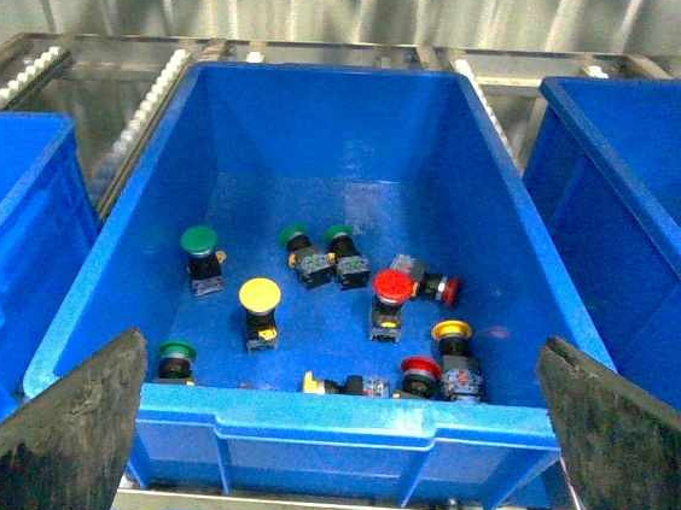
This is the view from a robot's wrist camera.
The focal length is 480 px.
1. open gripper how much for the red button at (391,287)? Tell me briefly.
Probably around 1.6 inches.
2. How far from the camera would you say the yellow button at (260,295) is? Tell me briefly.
18.5 inches.
